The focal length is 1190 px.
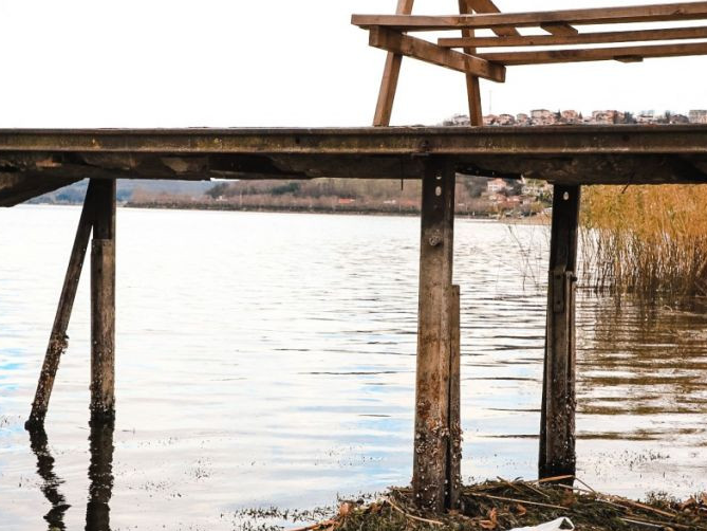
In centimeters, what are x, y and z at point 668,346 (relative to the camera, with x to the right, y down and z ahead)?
(440, 113, 1653)

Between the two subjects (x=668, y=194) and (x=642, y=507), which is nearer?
(x=642, y=507)

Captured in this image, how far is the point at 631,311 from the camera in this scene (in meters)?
20.3

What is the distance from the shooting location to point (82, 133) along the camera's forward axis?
27.3 ft

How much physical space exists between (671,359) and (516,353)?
232 cm

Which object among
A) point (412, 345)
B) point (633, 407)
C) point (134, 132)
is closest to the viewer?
point (134, 132)

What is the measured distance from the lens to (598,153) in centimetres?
687

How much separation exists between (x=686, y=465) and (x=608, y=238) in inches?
522

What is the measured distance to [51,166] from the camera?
8892mm

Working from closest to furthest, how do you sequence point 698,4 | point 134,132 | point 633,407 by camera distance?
point 698,4 → point 134,132 → point 633,407

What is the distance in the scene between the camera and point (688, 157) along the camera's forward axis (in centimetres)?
687

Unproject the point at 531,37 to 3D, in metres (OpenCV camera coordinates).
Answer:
(1.14, -1.46, 7.62)

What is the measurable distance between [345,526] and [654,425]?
211 inches

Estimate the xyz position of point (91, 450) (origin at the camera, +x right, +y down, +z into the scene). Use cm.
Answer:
(-235, 166, 1062)

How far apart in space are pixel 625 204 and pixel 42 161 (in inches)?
547

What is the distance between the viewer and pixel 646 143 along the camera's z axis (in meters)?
6.67

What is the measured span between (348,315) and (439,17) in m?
15.6

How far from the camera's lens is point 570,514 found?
288 inches

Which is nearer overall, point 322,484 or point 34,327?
point 322,484

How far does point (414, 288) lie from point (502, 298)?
4.34 metres

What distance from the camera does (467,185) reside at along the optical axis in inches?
2288

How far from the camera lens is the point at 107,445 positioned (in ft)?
35.4

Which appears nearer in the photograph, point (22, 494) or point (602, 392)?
point (22, 494)
